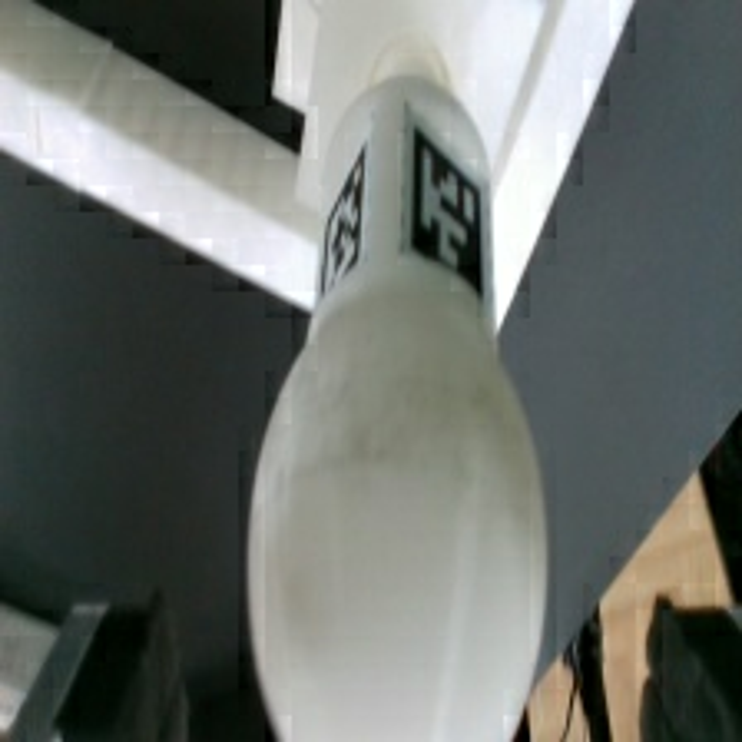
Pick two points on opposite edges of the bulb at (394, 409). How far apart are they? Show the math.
True size ≈ 4.5 cm
Edges: (276, 409), (518, 409)
Apparent size = 518 - 276 = 242 px
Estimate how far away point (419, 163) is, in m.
0.12
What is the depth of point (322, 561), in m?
0.09
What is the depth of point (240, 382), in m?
0.29
